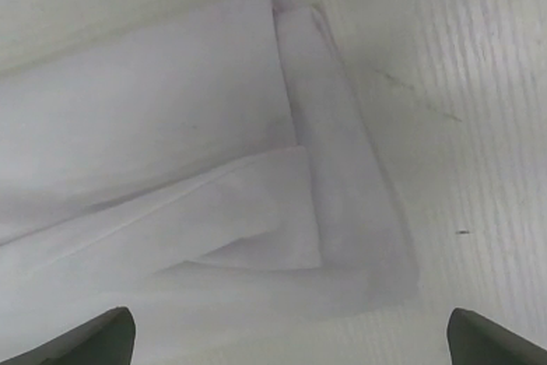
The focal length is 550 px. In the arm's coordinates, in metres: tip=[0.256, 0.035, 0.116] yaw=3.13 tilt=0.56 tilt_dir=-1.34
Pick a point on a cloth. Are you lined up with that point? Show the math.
Cloth: pixel (179, 172)
Where the gripper would land: (327, 212)
Error right in the picture ≈ -0.067 m
Error up in the picture ≈ 0.017 m
Picture right, in the arm's axes = (cos(yaw), sin(yaw)) = (cos(3.13), sin(3.13)) = (-1.000, 0.012)
Picture up, in the arm's axes = (-sin(yaw), cos(yaw)) = (-0.012, -1.000)
Move = error right · picture right + error up · picture up = -0.067 · (-1.000, 0.012) + 0.017 · (-0.012, -1.000) = (0.067, -0.018) m
New position = tip + move = (0.256, 0.035) + (0.067, -0.018) = (0.323, 0.017) m
Distance to move = √(0.067² + (-0.018)²) = 0.069 m
Lined up (within 0.02 m)? 0.069 ≥ 0.02, so no
